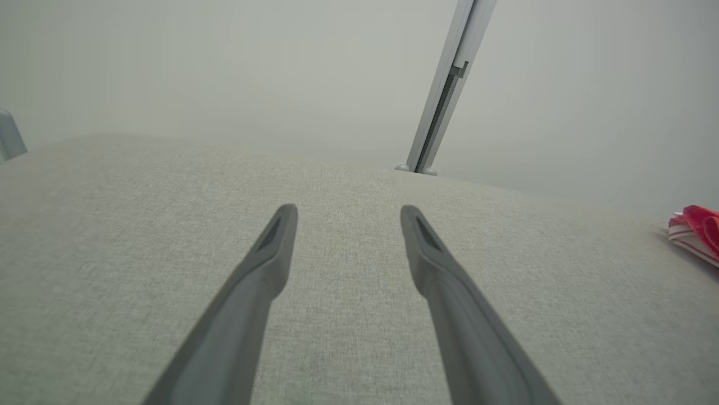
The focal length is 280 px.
The point at <451, 278> appears at a camera distance of 7 cm.
A straight line from the point at <451, 278> to the point at <271, 274> would be 5 cm long.
Of the point at <535, 86> and the point at <271, 274>, the more distant from the viewpoint is the point at <535, 86>.
The distance from the camera to the point at <588, 294> is 24 cm.
The vector from the point at <347, 71> to the point at <444, 169> has a length of 36 cm.
The segment joining the point at <652, 383> and the point at <588, 294> has a length of 8 cm.
